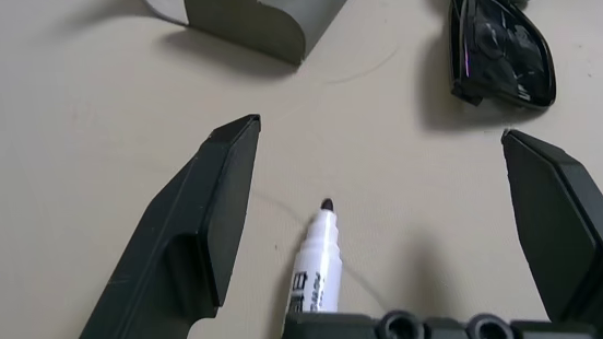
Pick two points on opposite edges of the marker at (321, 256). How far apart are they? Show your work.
Physical size ≈ 1.4 cm
Edge pixels: (297, 253), (341, 259)
Size in pixels = √((341 - 297)² + (259 - 253)²) = 44 px
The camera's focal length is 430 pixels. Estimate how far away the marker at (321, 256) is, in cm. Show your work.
Depth = focal length × physical size / size in pixels = 430 × 1.4 / 44 = 13.7 cm
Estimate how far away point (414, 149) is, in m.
0.172
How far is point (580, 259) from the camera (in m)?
0.083
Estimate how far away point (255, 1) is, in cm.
17.4
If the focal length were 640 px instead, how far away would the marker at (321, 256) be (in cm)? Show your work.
Depth = focal length × physical size / size in pixels = 640 × 1.4 / 44 = 20.4 cm
